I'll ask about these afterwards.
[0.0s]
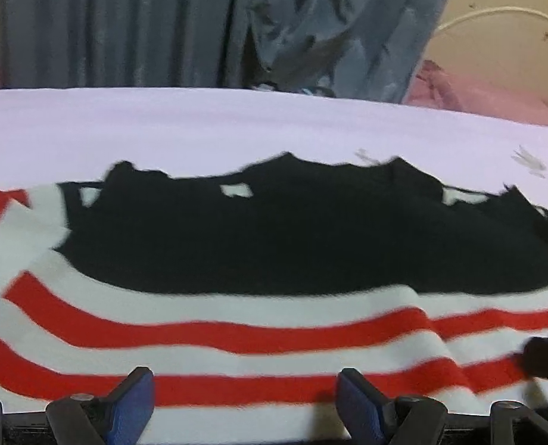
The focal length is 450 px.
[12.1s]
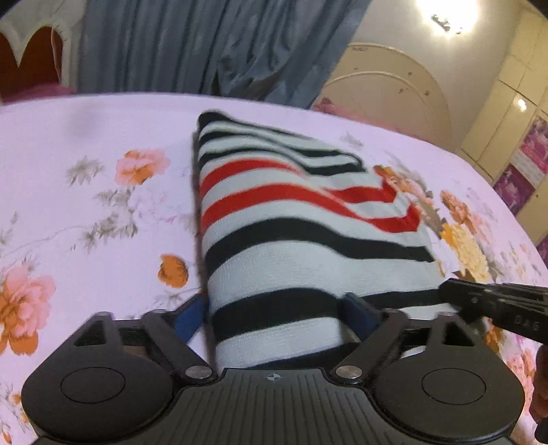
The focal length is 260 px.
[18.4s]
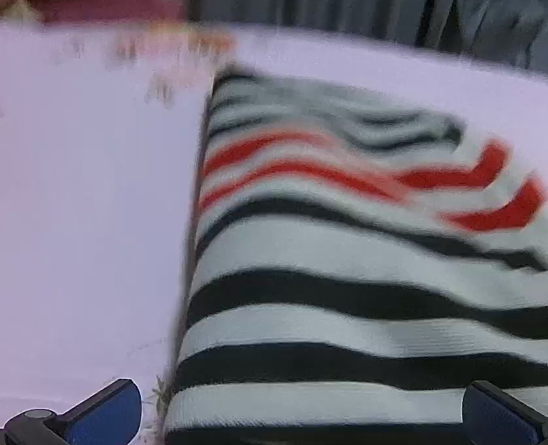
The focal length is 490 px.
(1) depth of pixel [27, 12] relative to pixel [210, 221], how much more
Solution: 97 cm
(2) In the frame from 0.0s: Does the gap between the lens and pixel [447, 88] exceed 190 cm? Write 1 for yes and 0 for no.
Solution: 0
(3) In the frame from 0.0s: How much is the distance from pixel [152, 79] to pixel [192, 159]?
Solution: 117 cm
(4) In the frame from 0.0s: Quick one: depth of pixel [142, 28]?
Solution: 124 cm
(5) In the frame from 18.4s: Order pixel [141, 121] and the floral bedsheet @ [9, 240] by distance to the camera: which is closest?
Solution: The floral bedsheet @ [9, 240]
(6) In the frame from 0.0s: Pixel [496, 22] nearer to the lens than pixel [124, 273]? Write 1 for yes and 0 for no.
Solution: 0
